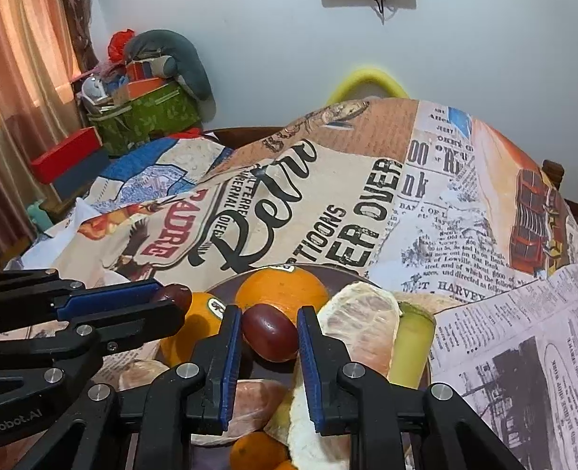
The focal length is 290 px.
Give me the range from the camera to the newspaper-print cloth at (510,309). Report lengths in centimetres. Roughly is fine. Reply in plain English. In camera coordinates, the newspaper-print cloth at (510,309) has a depth of 19 centimeters.
Check: the cushion at (185,57) nearer than 70 centimeters to camera? (yes/no) No
Now determine: the brown plate at (223,288) or point (414,142), which is farther from the camera? Reply in plain English. Depth comparison of the brown plate at (223,288) and point (414,142): the farther is point (414,142).
Under 200 centimeters from the camera, point (279,101)? (yes/no) Yes
How far is point (288,402) from where the picture was taken in centimetres? Roughly is fine. Reply in plain English. From the lens, point (288,402) is about 14 centimeters away.
What's the depth of point (256,102) in this frame in centimetres? Roughly is fine. Reply in plain English. Looking through the camera, point (256,102) is about 147 centimeters away.
Note to self: check how much farther point (317,163) is from the camera than point (115,368). Report lengths in centimetres. Roughly is fine. Reply in plain English. The extra depth of point (317,163) over point (115,368) is 23 centimeters.
the depth at point (399,335) in centimetres? Roughly is fine. Reply in plain English. Measured from the camera, point (399,335) is 15 centimeters away.
